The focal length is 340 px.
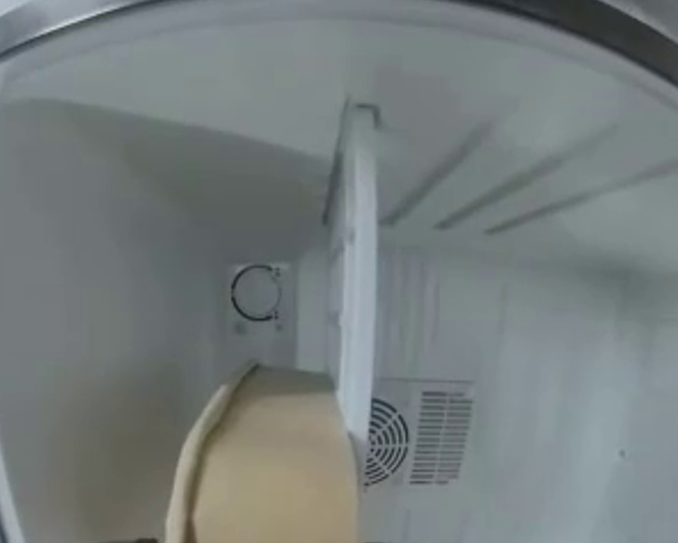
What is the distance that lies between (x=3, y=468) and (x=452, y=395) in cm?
30.9

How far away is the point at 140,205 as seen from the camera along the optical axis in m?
0.160

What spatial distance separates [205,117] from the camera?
120 millimetres

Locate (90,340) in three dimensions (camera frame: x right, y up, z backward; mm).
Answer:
(-101, -23, -118)

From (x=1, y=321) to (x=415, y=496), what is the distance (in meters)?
0.330

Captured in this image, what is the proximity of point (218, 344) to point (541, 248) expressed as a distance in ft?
0.912

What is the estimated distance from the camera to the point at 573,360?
30.6 cm

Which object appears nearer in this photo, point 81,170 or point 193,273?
point 81,170

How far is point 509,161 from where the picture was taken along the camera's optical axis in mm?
153

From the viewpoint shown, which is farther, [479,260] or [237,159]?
[479,260]

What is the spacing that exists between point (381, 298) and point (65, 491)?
0.253m

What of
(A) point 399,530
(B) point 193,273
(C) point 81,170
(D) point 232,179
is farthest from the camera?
(A) point 399,530

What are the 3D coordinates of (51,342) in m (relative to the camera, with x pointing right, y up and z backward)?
(-0.102, -0.019, -0.096)

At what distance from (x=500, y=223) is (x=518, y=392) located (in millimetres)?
161

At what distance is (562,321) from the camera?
0.309 m

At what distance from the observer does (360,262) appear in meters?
0.118

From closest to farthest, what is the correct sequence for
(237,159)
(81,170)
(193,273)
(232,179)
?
(81,170)
(237,159)
(232,179)
(193,273)

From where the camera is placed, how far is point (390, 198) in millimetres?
198

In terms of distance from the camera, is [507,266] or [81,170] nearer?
[81,170]

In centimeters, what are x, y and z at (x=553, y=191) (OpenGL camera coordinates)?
(10.7, 4.5, -17.5)

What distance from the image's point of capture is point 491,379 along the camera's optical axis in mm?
295

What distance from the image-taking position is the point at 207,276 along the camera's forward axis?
0.843 ft

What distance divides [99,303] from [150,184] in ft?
0.222
